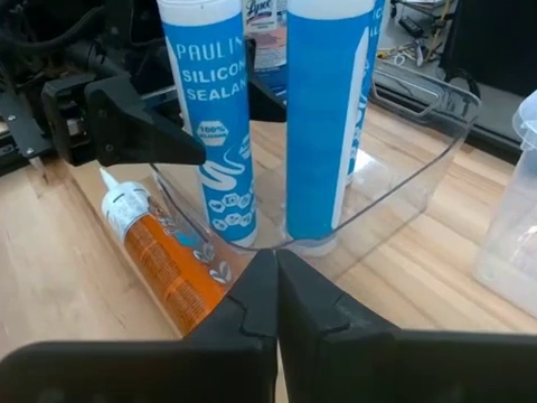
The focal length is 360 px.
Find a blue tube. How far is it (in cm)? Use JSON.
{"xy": [328, 39], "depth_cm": 19.3}
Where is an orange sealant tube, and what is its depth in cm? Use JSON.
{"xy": [173, 269], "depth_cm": 27.7}
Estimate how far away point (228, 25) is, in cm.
18.6
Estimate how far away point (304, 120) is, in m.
0.233
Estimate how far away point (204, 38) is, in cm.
18.5
